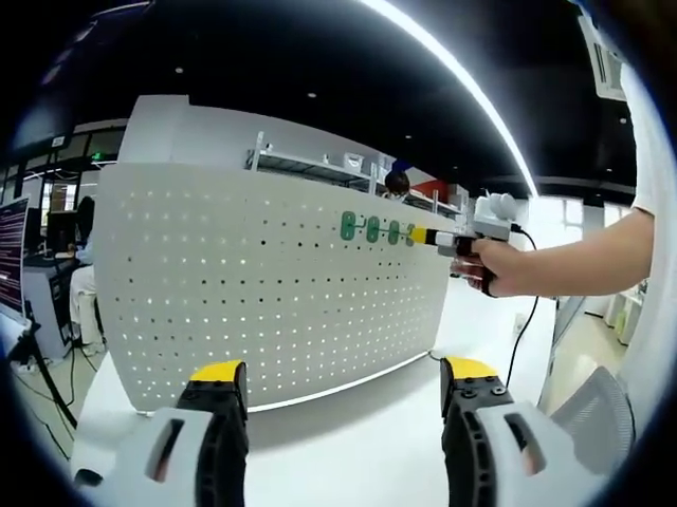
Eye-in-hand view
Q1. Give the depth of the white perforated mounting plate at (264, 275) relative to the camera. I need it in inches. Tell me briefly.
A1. Maybe 11.1 inches.

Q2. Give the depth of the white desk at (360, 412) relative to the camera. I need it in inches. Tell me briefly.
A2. Maybe 13.0 inches.

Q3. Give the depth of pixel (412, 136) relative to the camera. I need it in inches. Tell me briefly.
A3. Maybe 119.2 inches.

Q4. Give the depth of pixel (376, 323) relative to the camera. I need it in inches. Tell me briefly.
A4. Maybe 16.4 inches.

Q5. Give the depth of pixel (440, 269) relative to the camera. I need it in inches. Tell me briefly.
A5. Maybe 20.5 inches.

